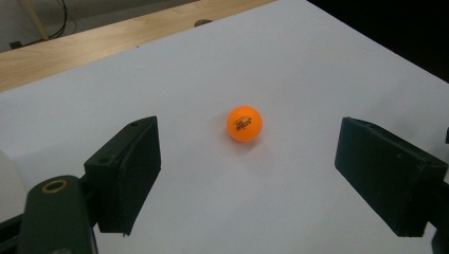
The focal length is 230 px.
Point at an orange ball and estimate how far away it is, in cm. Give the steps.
Pixel: (244, 122)
Edge pixels: (227, 123), (262, 123)
Apparent size = 262 - 227 = 35 px
True size ~ 3.7 cm
Distance from the camera = focal length * true size / apparent size = 230 * 3.7 / 35 = 24.3 cm
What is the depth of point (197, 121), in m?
0.276
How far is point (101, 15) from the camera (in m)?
1.436
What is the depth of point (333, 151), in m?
0.282
